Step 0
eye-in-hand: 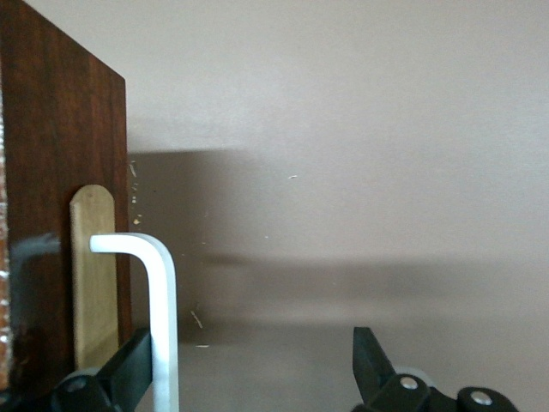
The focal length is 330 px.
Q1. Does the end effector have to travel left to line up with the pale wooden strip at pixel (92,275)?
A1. yes

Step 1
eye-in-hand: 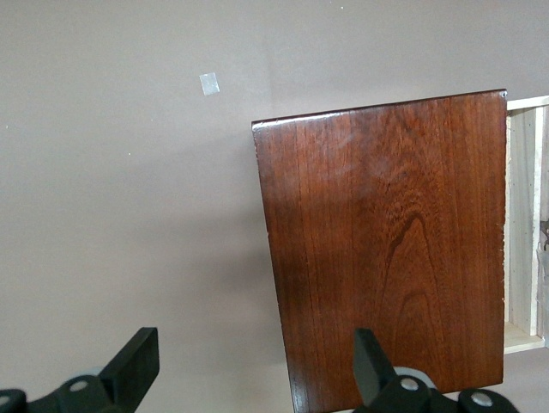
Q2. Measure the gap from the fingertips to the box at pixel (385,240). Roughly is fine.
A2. 23 centimetres

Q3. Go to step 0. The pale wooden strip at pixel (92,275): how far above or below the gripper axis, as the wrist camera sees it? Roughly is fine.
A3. 4 centimetres up

